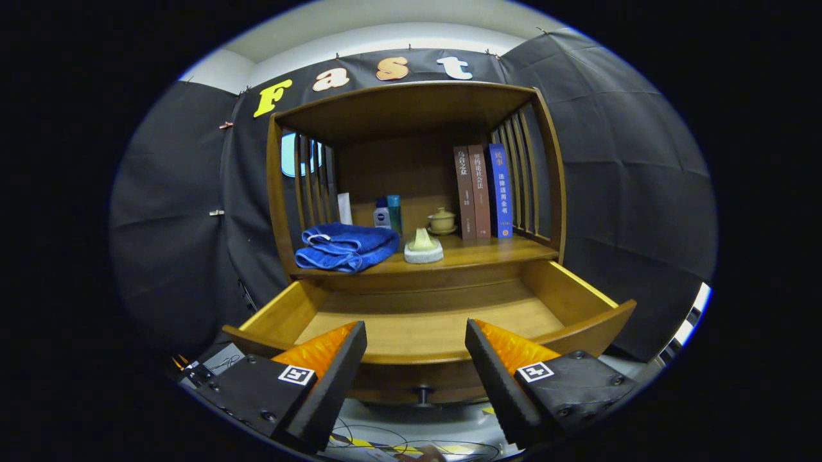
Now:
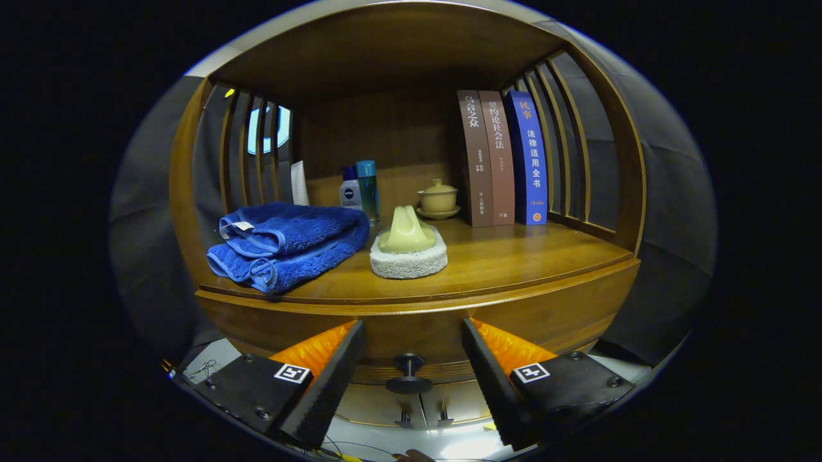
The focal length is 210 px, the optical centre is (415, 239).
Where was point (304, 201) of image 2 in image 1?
[349, 221]
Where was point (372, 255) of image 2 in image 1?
[405, 252]
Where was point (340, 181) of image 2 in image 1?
[373, 207]
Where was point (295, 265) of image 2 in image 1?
[367, 258]
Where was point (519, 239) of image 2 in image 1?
[493, 246]
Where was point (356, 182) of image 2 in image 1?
[386, 209]
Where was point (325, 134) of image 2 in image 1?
[360, 171]
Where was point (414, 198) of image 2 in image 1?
[425, 220]
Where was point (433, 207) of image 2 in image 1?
[438, 227]
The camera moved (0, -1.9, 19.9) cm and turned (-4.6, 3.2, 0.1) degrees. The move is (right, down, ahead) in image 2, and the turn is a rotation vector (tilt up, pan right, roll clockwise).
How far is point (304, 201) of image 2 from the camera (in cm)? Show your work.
Match in image 1: (349, 221)
Lens distortion: too large to triangulate
Estimated depth ≈ 39.2 cm
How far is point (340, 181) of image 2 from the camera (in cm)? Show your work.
Match in image 1: (373, 207)
Lens distortion: too large to triangulate
Estimated depth ≈ 45.8 cm
